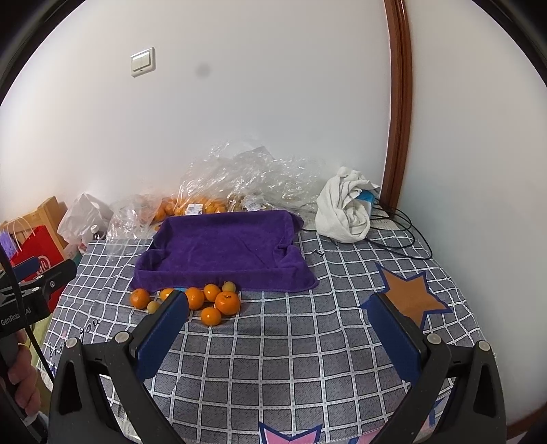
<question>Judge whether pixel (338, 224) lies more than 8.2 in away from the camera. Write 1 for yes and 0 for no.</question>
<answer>1</answer>
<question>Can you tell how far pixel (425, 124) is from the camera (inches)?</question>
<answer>17.0 in</answer>
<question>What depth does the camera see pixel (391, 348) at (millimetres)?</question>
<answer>75 mm</answer>
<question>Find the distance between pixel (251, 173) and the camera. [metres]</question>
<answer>0.599 m</answer>
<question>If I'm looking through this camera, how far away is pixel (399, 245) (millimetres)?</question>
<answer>462 mm</answer>
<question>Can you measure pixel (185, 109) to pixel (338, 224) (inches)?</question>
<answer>21.4 in</answer>
